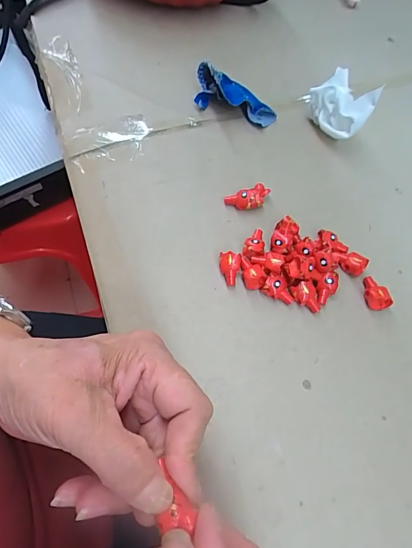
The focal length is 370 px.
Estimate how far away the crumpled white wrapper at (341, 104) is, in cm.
34.2
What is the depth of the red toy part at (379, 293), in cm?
28.0
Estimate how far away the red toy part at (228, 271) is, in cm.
28.2
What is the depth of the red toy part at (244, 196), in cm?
31.1
